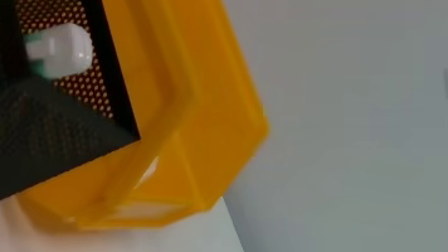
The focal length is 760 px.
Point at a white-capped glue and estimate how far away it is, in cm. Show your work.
Pixel: (59, 49)
Edges: (29, 59), (90, 43)
Size in the image = √((90 - 29)² + (59 - 43)²) = 63 px
Physical size ≈ 2.0 cm
Depth = focal length × physical size / size in the image = 760 × 2.0 / 63 = 24.1 cm
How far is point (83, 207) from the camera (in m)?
0.395
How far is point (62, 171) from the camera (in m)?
0.314
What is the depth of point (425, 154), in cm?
79.2
